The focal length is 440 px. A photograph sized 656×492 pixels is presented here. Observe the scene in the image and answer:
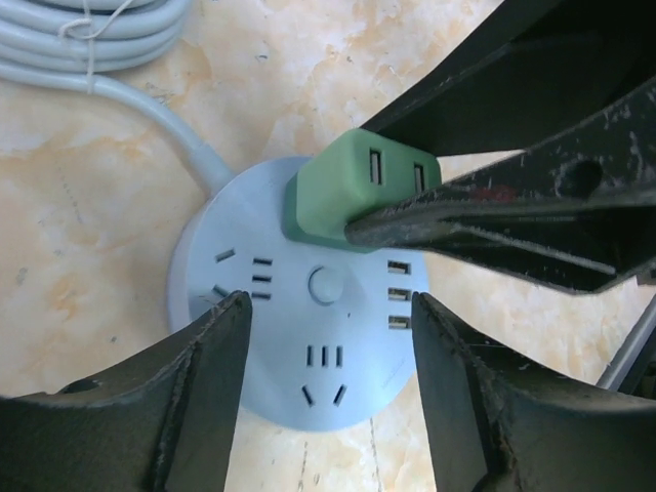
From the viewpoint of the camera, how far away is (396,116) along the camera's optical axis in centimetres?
13.6

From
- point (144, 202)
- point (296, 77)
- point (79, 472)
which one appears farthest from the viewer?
point (296, 77)

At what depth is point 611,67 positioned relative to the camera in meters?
0.11

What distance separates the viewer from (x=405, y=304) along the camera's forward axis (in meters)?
0.19

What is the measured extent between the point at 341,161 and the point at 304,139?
8.9cm

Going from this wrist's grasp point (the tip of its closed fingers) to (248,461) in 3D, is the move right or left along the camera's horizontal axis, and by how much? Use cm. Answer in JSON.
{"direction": "left", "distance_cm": 3.2}

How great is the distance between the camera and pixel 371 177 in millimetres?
137

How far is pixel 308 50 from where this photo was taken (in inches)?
9.09

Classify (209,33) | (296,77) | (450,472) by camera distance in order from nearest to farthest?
(450,472)
(209,33)
(296,77)

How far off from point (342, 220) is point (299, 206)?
1.9cm

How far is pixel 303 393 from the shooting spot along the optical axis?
0.16 m

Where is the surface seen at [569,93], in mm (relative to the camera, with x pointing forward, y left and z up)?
(122, -67, 42)

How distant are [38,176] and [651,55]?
0.19 m

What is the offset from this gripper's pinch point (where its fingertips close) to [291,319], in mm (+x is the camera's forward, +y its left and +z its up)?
(11, 13, -7)

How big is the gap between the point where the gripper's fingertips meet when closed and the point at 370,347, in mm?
36

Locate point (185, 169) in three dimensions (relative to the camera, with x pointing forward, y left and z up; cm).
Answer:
(18.5, 6.0, 3.2)

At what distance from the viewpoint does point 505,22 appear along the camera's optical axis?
0.357 ft

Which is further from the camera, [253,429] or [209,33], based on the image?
[209,33]

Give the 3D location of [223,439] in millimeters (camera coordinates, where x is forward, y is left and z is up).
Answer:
(112, 26, -49)

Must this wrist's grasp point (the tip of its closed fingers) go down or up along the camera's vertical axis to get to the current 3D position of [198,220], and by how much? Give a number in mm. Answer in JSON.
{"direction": "up", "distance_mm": 28}

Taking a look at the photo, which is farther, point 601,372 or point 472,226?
point 601,372

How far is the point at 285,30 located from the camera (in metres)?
0.23

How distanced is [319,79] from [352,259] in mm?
107

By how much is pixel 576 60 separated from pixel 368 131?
0.194 ft

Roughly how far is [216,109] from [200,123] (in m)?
0.01

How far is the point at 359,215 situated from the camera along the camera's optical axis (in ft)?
0.47
